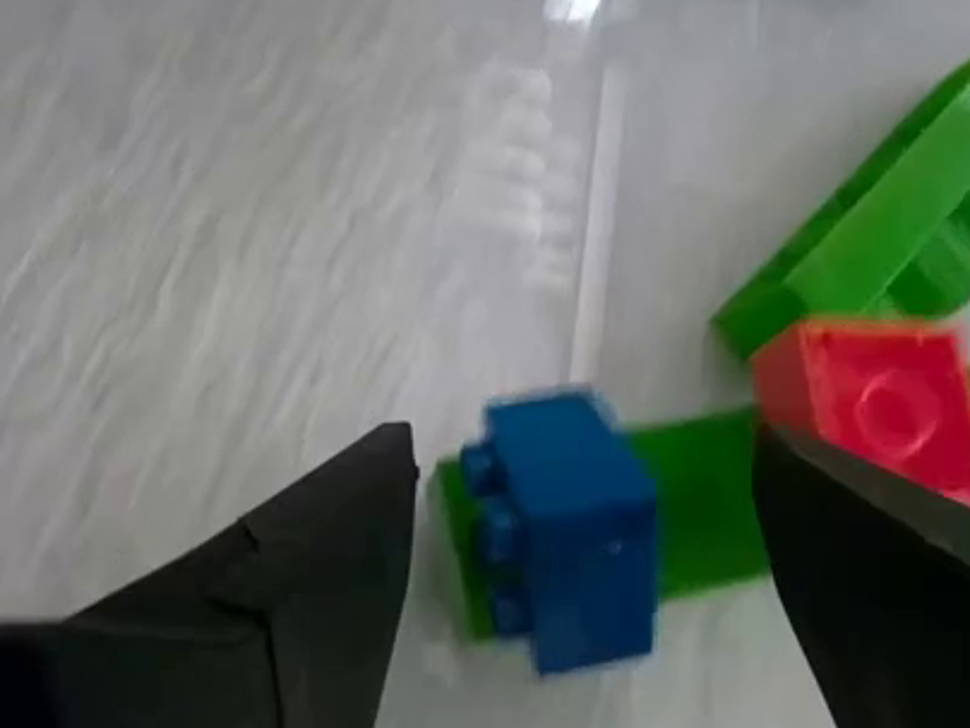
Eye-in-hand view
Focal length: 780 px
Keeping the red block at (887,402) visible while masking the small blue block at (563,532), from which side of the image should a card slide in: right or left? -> left
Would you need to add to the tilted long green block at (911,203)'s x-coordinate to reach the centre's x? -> no
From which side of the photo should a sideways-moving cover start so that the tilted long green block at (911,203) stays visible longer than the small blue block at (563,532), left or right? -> left
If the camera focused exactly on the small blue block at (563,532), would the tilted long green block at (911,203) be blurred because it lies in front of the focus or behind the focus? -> behind the focus
